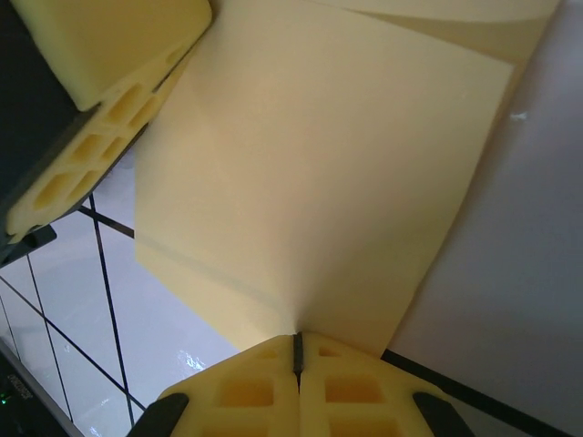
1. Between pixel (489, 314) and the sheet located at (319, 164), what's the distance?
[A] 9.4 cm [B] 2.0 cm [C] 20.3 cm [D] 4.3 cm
[D]
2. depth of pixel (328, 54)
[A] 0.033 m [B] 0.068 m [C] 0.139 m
[B]
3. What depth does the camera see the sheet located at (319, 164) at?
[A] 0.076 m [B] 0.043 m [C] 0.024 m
[A]
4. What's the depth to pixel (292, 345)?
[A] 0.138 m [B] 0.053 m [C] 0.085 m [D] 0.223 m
[C]
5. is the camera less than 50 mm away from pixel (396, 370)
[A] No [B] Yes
[A]
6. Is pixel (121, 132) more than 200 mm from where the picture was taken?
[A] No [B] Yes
[A]
